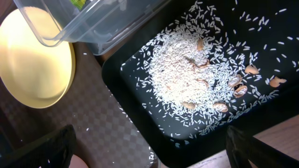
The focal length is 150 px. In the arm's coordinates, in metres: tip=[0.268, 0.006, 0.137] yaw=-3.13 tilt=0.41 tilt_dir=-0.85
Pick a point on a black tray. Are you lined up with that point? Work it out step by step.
Black tray: pixel (285, 117)
Spot straight below the gripper: (174, 95)
Error right in the image: about 0.126 m
Error up in the image: about -0.010 m
Image right, in the arm's axes = (cos(yaw), sin(yaw)) = (cos(-3.13), sin(-3.13)) = (-1.000, -0.012)
Image up, in the arm's axes = (-sin(yaw), cos(yaw)) = (0.012, -1.000)
Move = error right * image right + error up * image up = 0.126 * (-1.000, -0.012) + (-0.010) * (0.012, -1.000) = (-0.126, 0.008) m
Goal = tip + move = (0.268, 0.006) + (-0.126, 0.008) = (0.142, 0.014) m
Distance to move = sqrt((-0.126)^2 + 0.008^2) = 0.126 m
Lined up (within 0.02 m)? 0.126 >= 0.02, so no
